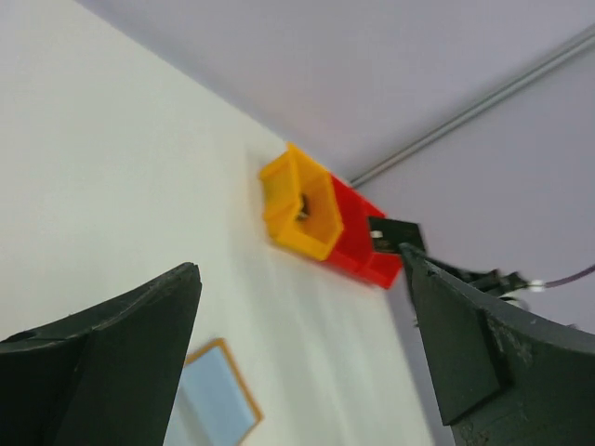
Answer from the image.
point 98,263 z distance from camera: 349 mm
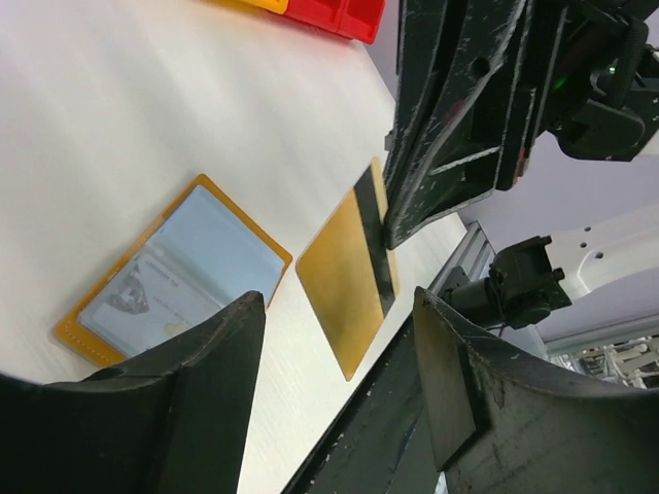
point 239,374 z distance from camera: 111 mm
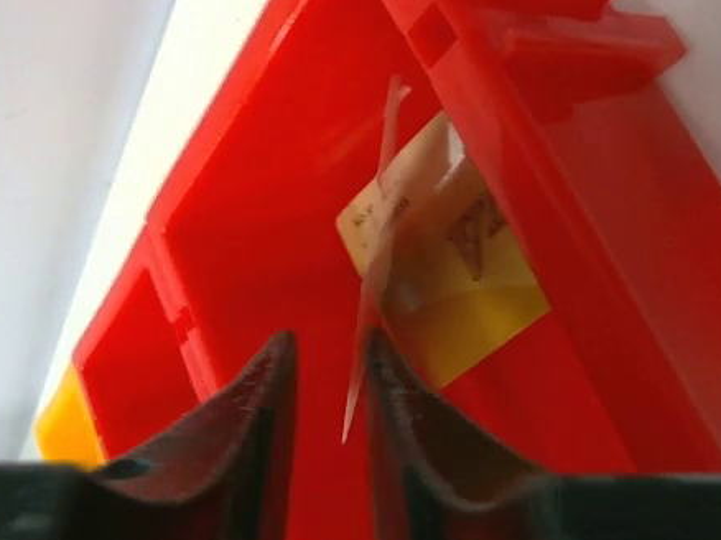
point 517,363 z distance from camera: 185 mm
